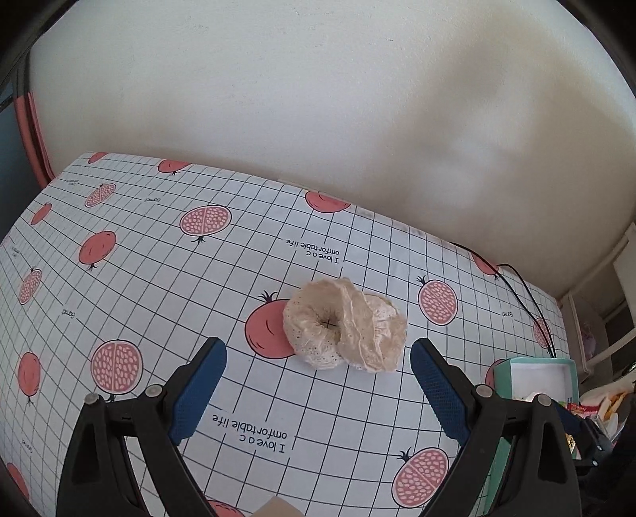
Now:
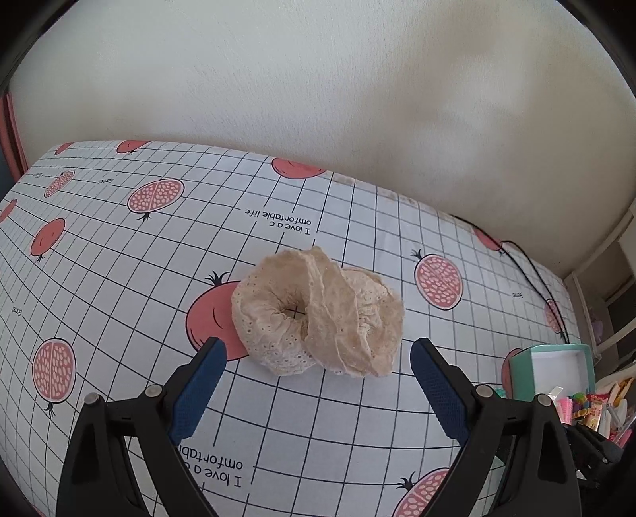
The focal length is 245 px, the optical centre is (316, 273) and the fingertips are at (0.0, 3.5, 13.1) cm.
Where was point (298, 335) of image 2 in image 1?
[332, 341]
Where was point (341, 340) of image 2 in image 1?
[362, 345]
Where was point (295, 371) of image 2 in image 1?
[328, 366]
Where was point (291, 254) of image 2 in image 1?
[327, 282]
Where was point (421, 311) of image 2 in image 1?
[421, 325]
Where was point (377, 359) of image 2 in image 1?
[386, 360]
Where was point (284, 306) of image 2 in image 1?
[321, 319]
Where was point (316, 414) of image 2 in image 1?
[341, 398]
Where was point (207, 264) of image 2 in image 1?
[259, 285]
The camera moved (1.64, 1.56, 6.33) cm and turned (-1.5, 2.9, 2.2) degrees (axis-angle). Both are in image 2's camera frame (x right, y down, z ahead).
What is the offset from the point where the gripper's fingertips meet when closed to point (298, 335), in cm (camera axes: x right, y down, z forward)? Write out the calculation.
Same point in image 1: (332, 341)
Lens distortion: small
With the camera's turn undone = (332, 341) rotated by (1.5, -2.9, -2.2) degrees = (322, 334)
Disparity in x = 322 − 298 = 24 px
Pixels from centre = 322 − 316 = 6 px
Depth = (focal length × move right − pixels from centre × move ahead) ÷ disparity = (245 × 1.64 − 6 × 6.33) ÷ 24 = (401.8 − 37.98) ÷ 24 = 363.82 ÷ 24 = 15.2 cm
Right of the camera ≈ -1.2 cm
Down from the camera ≈ 4.0 cm
From the fingertips = (right, down, depth) − fingertips = (-1.2, 4.0, 15.2) − (0.0, 3.5, 13.1) = (-1.2, 0.5, 2.1) cm
If I closed now, would that point be between the fingertips? no
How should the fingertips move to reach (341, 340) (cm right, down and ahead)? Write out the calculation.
Same point in image 1: (362, 345)
Lens distortion: too large to triangulate
Estimated depth ≈ 13.6 cm
Right of the camera = (x − centre x) × depth ÷ focal length = (341 − 316) × 13.6 ÷ 245 = 1.4 cm
Down from the camera = (y − centre y) × depth ÷ focal length = (340 − 273) × 13.6 ÷ 245 = 3.7 cm
From the fingertips = (right, down, depth) − fingertips = (1.4, 3.7, 13.6) − (0.0, 3.5, 13.1) = (1.4, 0.2, 0.5) cm
If I closed now, would that point be between the fingertips? yes
